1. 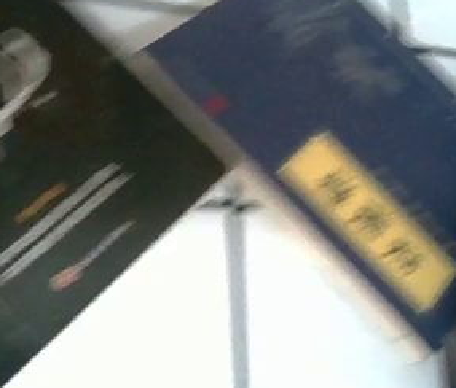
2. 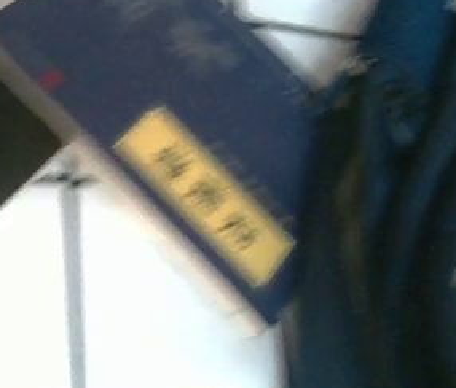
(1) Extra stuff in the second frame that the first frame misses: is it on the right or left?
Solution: right
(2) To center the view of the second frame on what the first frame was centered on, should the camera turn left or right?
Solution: left
